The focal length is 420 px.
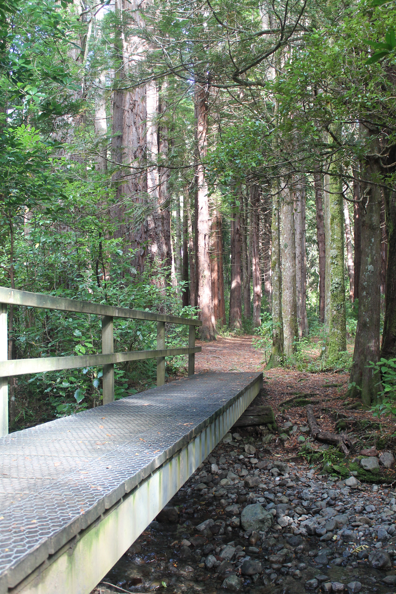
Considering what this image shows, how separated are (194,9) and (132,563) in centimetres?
812

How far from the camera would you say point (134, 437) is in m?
3.29

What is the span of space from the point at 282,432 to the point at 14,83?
6.88 meters

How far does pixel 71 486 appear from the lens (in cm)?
218

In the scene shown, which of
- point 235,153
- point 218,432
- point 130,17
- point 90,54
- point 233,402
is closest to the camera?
point 218,432

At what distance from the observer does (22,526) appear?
1730 mm

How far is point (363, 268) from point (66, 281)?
509 centimetres

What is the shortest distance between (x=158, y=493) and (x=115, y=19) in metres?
8.82

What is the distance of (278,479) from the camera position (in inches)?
230

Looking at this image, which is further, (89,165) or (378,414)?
(89,165)

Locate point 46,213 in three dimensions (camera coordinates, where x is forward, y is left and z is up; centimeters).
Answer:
(610, 218, 121)

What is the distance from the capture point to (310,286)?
41.7 metres

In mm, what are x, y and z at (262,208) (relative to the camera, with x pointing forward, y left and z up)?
(27688, -4238, 5756)

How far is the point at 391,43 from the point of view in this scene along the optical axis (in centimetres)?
147

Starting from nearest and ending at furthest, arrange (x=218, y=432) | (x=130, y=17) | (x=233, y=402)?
(x=218, y=432) → (x=233, y=402) → (x=130, y=17)

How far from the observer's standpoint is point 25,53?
6402mm

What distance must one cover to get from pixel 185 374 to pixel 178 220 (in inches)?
863

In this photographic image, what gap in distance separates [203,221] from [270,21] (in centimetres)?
1004

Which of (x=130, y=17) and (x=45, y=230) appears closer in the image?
(x=45, y=230)

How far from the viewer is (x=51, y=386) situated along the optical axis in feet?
22.4

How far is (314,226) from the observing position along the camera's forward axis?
30.6m

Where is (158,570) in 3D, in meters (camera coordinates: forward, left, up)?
(3.95, 0.37, -2.55)

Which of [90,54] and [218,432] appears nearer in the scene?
[218,432]
